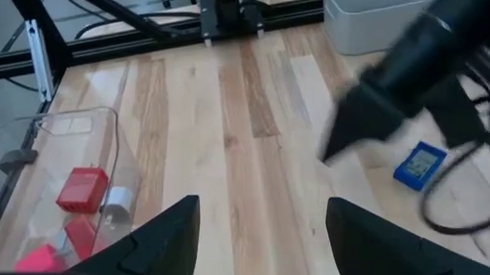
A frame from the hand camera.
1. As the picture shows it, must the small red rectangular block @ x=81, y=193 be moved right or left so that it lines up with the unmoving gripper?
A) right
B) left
A
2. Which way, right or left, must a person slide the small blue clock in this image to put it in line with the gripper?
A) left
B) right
A
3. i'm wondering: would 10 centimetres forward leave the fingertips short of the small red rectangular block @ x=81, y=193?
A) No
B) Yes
B
